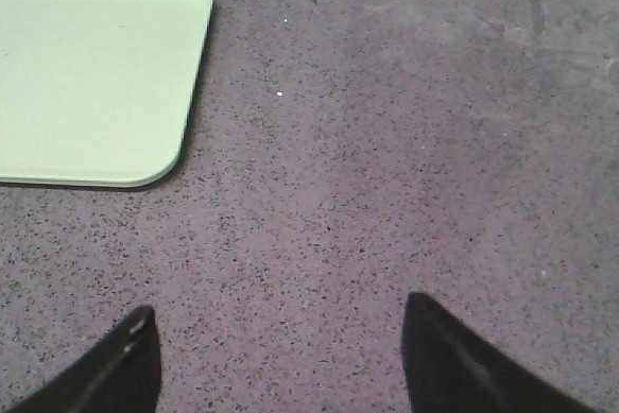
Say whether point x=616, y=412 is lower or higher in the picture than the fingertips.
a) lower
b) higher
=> a
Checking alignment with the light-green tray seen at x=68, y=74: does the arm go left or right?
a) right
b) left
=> b
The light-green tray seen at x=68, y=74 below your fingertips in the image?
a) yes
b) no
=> b
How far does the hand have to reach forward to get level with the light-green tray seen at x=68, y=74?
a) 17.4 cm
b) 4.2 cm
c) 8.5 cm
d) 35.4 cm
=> d
